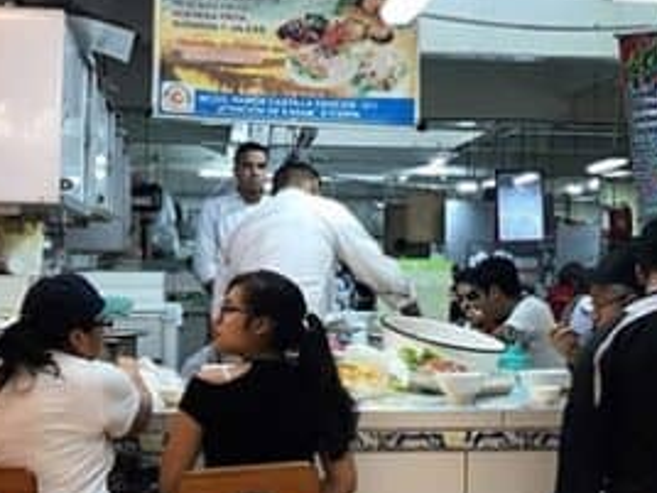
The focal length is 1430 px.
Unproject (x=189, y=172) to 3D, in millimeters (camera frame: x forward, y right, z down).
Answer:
(20649, -1946, -1049)

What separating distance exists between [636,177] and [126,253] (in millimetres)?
5717

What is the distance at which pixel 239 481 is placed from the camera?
3789 millimetres

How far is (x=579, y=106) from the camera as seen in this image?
597 inches

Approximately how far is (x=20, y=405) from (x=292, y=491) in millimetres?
752

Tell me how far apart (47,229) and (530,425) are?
3.47 metres

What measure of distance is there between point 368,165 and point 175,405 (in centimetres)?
1642

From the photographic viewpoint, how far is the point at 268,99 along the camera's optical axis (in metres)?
6.37

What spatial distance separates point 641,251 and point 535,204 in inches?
515

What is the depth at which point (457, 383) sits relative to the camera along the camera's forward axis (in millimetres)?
4718

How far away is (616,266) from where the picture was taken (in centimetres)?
496

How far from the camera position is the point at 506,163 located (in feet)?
66.5

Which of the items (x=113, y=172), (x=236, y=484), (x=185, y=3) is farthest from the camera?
(x=113, y=172)

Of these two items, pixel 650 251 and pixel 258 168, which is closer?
pixel 650 251

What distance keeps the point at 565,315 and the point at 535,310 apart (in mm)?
1800

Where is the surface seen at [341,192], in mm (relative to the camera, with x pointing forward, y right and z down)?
(25833, 259, -972)

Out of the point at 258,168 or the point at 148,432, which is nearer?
the point at 148,432

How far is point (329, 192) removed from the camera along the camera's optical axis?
24.7m

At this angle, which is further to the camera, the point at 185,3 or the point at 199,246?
the point at 199,246

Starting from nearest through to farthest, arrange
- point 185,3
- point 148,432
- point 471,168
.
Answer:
point 148,432
point 185,3
point 471,168

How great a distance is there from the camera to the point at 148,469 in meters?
4.44

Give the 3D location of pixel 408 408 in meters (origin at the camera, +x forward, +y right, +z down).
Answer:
(4.59, 0.26, 0.52)

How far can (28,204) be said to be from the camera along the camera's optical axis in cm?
576
